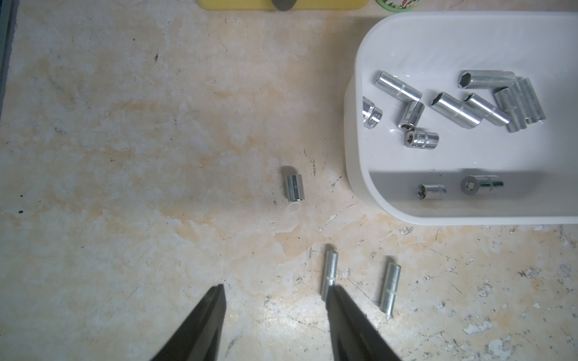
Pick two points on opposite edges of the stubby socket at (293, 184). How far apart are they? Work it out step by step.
Real span ≈ 2.6 cm
Opposite edges: (292, 174), (295, 201)
Span in the image = √((295 − 292)² + (201 − 174)²) = 27 px
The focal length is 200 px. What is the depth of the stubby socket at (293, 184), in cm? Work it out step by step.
Depth = focal length × real span ÷ span in the image = 200 × 2.6 ÷ 27 = 19.3 cm
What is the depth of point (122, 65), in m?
0.229
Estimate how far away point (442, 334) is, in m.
0.209
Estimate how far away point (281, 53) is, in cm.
23.3
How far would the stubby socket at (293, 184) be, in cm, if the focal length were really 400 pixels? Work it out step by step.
Depth = focal length × real span ÷ span in the image = 400 × 2.6 ÷ 27 = 38.5 cm
